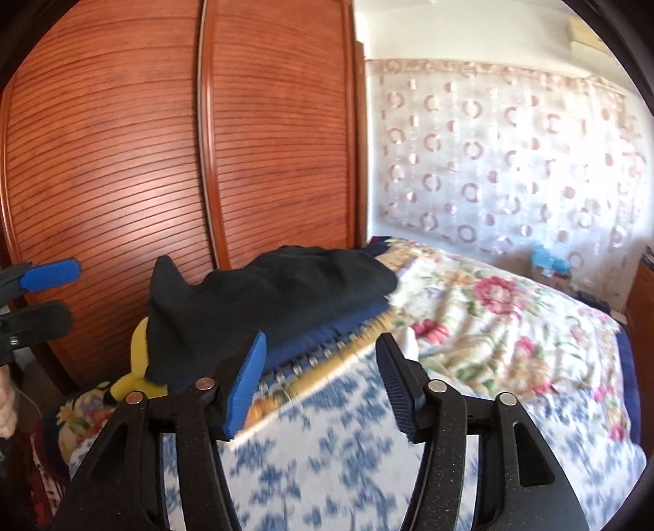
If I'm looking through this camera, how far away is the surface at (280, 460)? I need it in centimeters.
About 19.1 centimeters from the camera.

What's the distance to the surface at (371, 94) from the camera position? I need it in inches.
The surface at (371, 94) sits about 67.9 inches away.

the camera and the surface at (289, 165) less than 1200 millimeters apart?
yes

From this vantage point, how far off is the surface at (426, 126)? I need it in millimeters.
Roughly 1557 millimeters from the viewpoint.

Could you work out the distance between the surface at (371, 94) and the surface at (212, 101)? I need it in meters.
That's roughly 1.707 meters.

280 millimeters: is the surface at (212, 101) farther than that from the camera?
yes

